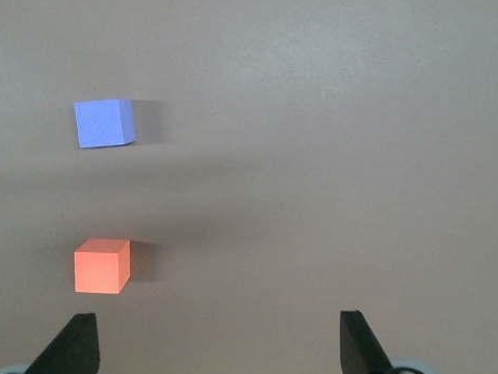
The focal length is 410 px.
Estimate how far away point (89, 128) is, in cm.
53.7
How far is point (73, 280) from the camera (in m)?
0.64
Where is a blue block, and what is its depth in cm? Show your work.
Position in the image: (106, 124)
Endpoints: (77, 125), (132, 121)
Span in pixels = √((132 − 77)² + (125 − 121)²) = 55 px
Physical span ≈ 7.2 cm
Distance = focal length × physical span ÷ span in pixels = 410 × 7.2 ÷ 55 = 53.7 cm
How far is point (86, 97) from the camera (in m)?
0.59
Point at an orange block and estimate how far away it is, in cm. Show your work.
Position in the image: (100, 259)
Endpoints: (75, 266), (130, 266)
Span in pixels = 130 − 75 = 55 px
Physical span ≈ 7.8 cm
Distance = focal length × physical span ÷ span in pixels = 410 × 7.8 ÷ 55 = 58.1 cm
